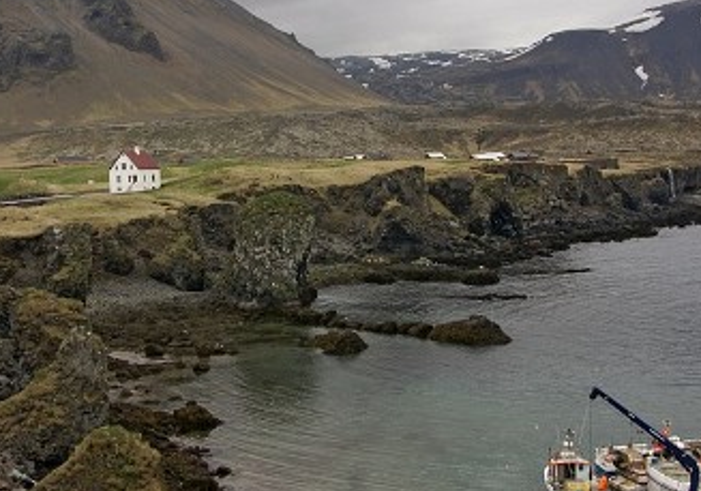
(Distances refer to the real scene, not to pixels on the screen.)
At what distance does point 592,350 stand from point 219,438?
28.1 m

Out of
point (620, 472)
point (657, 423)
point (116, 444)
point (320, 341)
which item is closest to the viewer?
point (116, 444)

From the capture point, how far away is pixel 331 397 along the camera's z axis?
185 feet

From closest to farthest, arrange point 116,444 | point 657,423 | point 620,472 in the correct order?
point 116,444, point 620,472, point 657,423

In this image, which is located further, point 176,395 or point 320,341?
point 320,341

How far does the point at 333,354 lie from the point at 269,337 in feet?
24.1

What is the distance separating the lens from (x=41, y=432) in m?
38.3

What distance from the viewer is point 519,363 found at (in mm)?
63608

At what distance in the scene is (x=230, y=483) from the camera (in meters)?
42.5

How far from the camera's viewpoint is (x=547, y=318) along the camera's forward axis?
78072mm

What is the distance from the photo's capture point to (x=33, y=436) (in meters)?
38.1

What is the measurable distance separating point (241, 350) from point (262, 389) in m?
10.2

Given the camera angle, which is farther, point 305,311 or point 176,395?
point 305,311

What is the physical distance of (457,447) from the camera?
47.2 metres

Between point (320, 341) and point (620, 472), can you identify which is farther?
point (320, 341)

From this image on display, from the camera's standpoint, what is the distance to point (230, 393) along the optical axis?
57.5 metres

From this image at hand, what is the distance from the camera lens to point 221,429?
50571mm

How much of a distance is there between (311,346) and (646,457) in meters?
29.0

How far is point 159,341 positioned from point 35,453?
32.2 m

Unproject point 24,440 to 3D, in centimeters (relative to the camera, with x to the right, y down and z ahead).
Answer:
(-1195, 716, 3782)

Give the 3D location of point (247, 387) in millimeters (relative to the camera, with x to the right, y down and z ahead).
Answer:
(-5830, 7971, 58759)

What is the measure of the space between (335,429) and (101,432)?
1964 centimetres

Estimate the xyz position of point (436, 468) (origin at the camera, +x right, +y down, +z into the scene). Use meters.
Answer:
(3.54, 9.28, 44.12)
